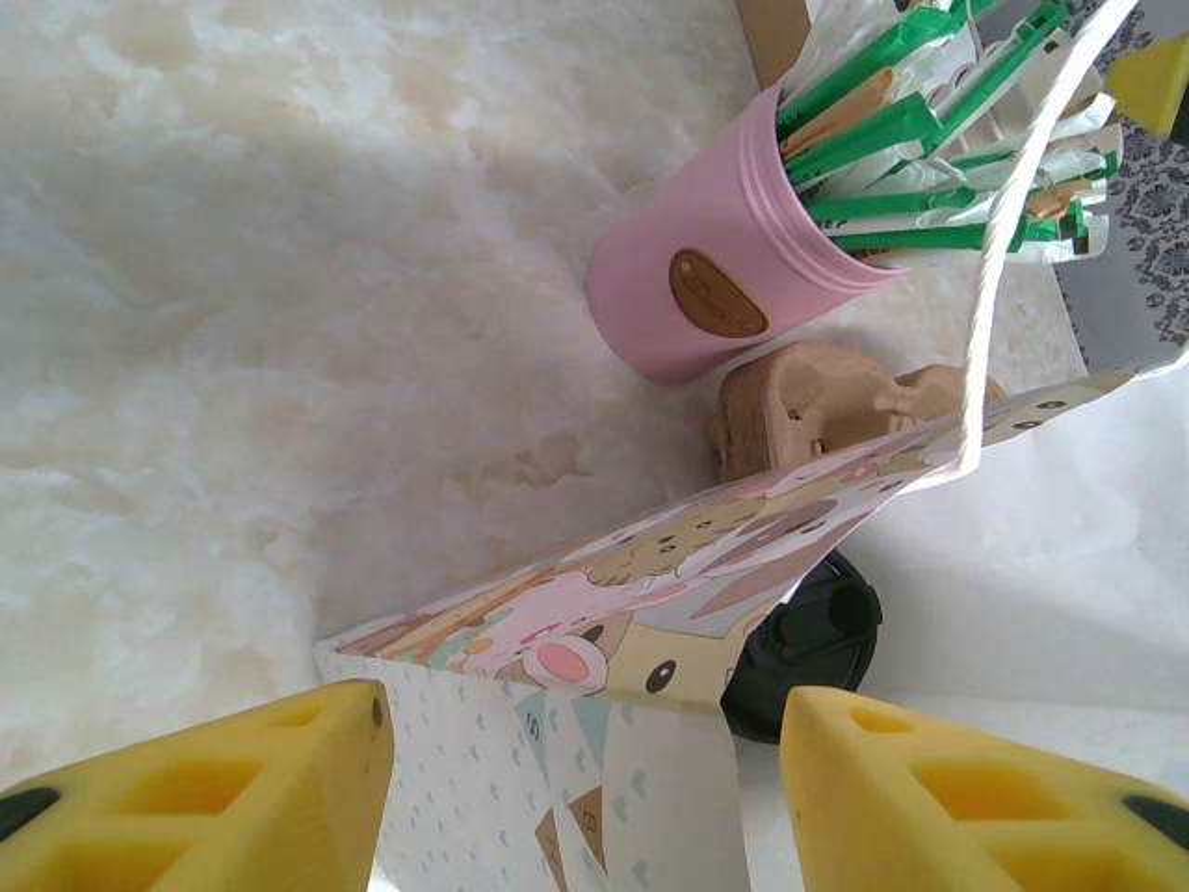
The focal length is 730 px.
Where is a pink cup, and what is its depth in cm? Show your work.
Position in the image: (719, 264)
Edges: (670, 181), (774, 337)
Span in the image = √((774 - 670)² + (337 - 181)²) = 187 px
Physical span ≈ 9.3 cm
Depth = focal length · physical span / span in the image = 730 · 9.3 / 187 = 36.3 cm
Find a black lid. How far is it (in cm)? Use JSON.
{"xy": [814, 640], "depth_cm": 28.1}
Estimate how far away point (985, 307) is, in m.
0.115
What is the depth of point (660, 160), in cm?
48.0
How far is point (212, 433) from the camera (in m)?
0.314
